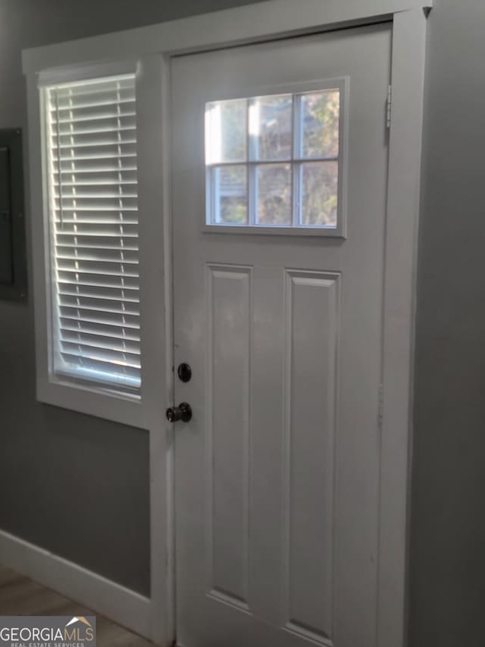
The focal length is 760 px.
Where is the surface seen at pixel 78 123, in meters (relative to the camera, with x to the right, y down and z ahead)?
(-0.58, -0.71, 2.68)

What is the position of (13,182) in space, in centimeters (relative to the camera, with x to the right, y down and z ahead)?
(-88, -54, 292)

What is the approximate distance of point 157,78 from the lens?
94.5 inches

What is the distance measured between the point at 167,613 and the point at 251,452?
73cm

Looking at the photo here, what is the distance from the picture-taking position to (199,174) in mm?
2367

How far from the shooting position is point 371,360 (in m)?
2.07

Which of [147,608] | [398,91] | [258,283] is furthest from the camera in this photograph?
[147,608]

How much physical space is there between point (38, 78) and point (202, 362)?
122cm

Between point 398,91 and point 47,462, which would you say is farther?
point 47,462

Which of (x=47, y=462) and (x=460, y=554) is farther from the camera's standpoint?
(x=47, y=462)

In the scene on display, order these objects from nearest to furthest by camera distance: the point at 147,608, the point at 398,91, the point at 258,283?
the point at 398,91, the point at 258,283, the point at 147,608

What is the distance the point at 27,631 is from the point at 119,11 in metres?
2.14

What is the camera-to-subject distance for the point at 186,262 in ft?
8.05

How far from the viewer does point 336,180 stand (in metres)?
2.08

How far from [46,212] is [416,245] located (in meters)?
1.49

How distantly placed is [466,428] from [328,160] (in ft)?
2.63

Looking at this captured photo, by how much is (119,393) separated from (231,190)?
863mm

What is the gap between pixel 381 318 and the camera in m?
2.04

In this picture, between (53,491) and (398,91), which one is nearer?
(398,91)

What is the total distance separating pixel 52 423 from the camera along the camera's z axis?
9.70 ft

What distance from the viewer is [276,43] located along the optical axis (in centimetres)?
215

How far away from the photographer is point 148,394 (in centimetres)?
259

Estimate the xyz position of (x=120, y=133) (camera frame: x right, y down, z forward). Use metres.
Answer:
(-0.41, -0.64, 2.56)
